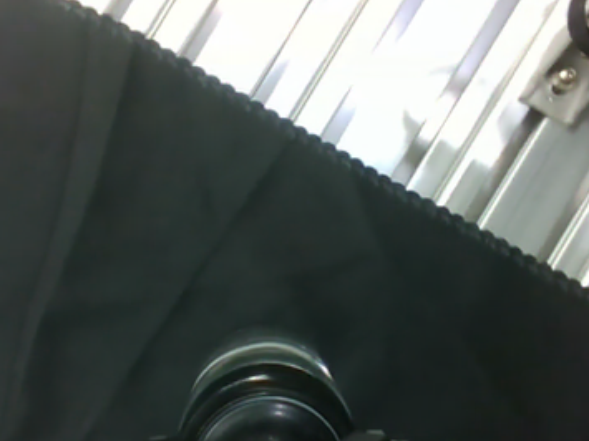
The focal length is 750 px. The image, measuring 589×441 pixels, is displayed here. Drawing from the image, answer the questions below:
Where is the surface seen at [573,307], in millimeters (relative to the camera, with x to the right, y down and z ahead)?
(134, 42, 363)

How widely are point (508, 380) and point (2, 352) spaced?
0.795ft

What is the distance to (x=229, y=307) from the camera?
0.36m

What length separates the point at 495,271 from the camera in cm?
36.2

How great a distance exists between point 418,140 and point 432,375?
0.11 meters

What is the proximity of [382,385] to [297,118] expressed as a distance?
13.5 cm

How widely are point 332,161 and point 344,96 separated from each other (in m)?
0.03

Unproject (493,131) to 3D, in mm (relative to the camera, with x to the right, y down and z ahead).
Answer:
(97, -43, 367)

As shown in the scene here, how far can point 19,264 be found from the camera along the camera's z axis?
35.5cm

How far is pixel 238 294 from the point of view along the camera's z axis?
0.36 m

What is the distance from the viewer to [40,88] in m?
0.36

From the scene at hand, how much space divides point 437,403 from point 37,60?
252mm

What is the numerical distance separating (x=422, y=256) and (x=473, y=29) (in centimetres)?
11.3

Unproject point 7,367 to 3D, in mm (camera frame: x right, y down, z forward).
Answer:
(-137, 70, 354)

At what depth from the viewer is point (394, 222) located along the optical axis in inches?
14.22

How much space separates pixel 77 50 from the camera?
1.175 feet

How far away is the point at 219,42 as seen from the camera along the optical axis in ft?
1.19

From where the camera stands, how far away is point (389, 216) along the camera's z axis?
0.36 m
